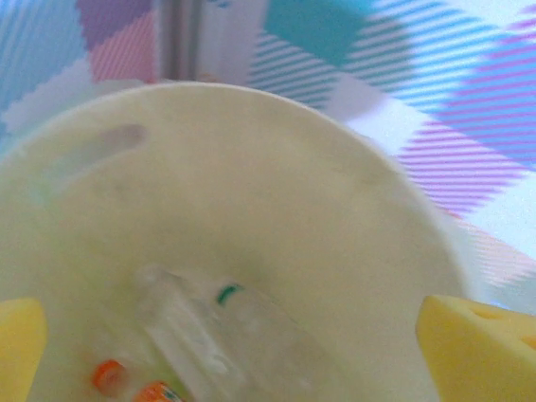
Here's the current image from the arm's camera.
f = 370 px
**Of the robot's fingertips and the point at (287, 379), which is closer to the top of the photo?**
the robot's fingertips

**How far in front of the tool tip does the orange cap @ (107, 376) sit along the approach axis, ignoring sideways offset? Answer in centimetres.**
roughly 16.5 cm

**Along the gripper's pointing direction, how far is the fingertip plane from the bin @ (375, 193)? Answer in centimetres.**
roughly 13.7 cm

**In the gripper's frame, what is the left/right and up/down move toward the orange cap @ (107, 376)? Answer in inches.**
4.5 in to the left, 10.0 in down

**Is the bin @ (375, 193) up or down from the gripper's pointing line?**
down

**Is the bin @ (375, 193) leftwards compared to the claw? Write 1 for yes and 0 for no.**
0

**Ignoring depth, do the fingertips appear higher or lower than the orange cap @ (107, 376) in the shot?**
higher

